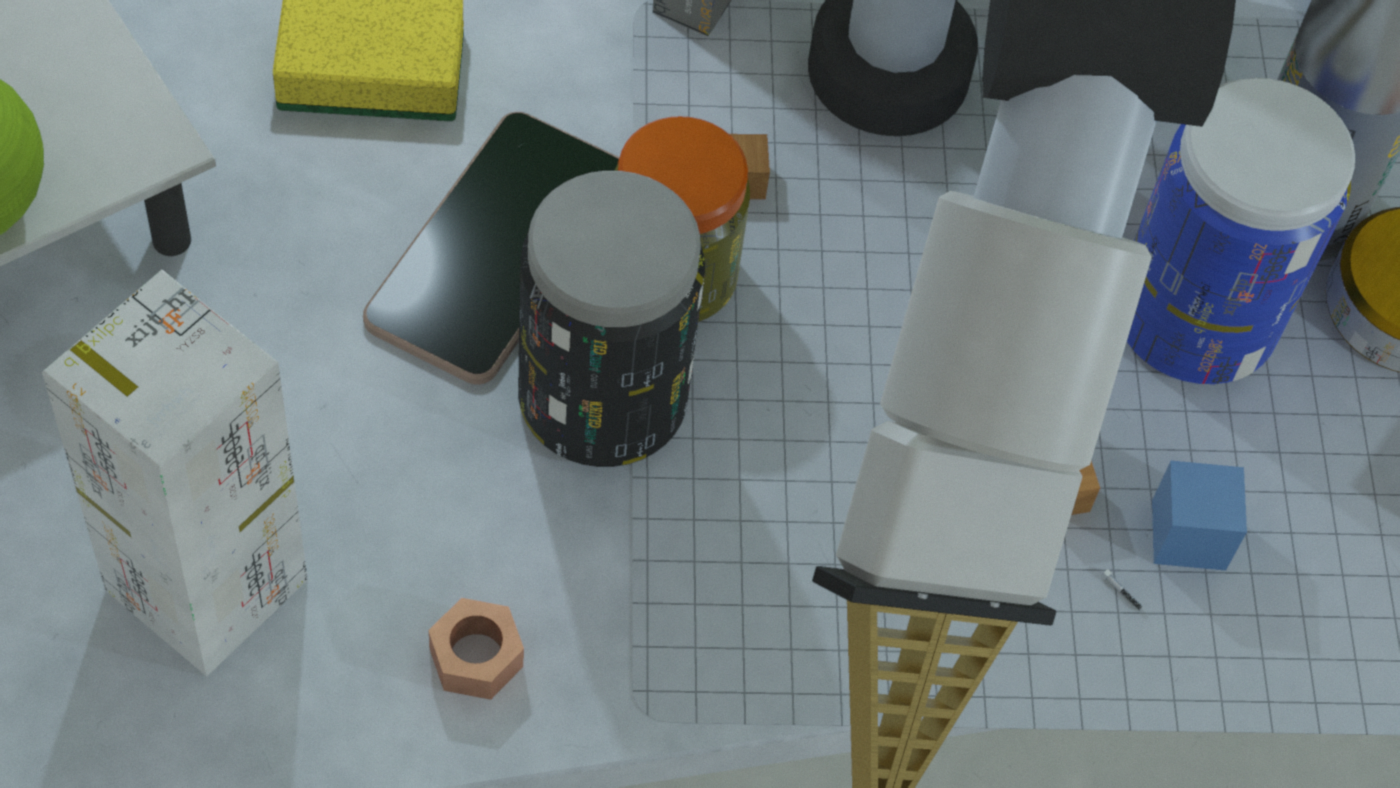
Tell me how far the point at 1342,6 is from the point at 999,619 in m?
0.46

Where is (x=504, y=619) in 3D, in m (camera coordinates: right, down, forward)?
(-0.090, 0.103, 1.185)

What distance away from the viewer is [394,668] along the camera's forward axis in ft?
3.91

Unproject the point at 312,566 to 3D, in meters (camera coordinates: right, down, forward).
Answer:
(-0.182, 0.081, 1.214)

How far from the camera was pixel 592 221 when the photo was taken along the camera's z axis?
1153mm

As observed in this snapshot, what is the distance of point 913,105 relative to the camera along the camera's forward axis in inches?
52.64

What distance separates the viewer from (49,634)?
1187mm

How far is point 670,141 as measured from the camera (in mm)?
1234

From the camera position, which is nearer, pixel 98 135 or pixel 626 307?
pixel 626 307

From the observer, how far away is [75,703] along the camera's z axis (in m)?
1.17

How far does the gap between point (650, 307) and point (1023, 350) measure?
324mm

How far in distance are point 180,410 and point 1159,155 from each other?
0.58 meters

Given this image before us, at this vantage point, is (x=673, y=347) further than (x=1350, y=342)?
No

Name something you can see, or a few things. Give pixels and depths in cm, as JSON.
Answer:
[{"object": "box", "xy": [182, 469], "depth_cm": 102.9}, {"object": "block", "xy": [1199, 515], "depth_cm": 121.4}]

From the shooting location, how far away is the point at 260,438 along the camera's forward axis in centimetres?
107.1

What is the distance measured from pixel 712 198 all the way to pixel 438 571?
0.715ft

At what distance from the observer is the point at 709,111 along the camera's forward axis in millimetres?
1364

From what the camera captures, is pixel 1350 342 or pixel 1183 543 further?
pixel 1350 342
